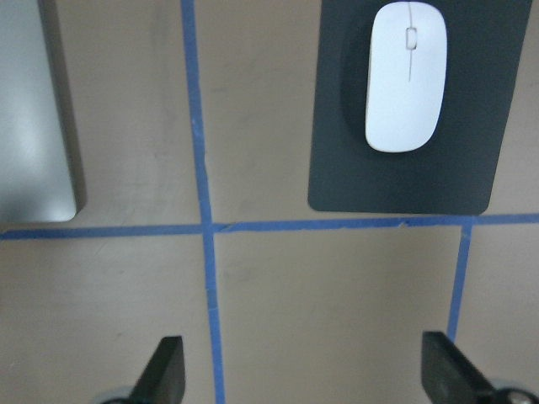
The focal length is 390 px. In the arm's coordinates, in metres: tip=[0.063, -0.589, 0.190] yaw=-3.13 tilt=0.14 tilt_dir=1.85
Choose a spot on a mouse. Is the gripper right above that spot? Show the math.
Mouse: at (405, 75)
Spot straight below the gripper: (276, 214)
Error right in the image: about 0.098 m
Error up in the image: about 0.113 m
Image right, in the arm's axes = (cos(yaw), sin(yaw)) = (cos(-3.13), sin(-3.13)) = (-1.000, -0.012)
Image up, in the arm's axes = (-sin(yaw), cos(yaw)) = (0.012, -1.000)
Move = error right * image right + error up * image up = 0.098 * (-1.000, -0.012) + 0.113 * (0.012, -1.000) = (-0.097, -0.114) m
Goal = tip + move = (0.063, -0.589) + (-0.097, -0.114) = (-0.034, -0.703) m
Length of the move = sqrt((-0.097)^2 + (-0.114)^2) = 0.150 m
Lined up (within 0.02 m)? 0.150 >= 0.02, so no
